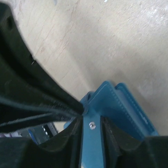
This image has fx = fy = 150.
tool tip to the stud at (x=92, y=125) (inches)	0.9
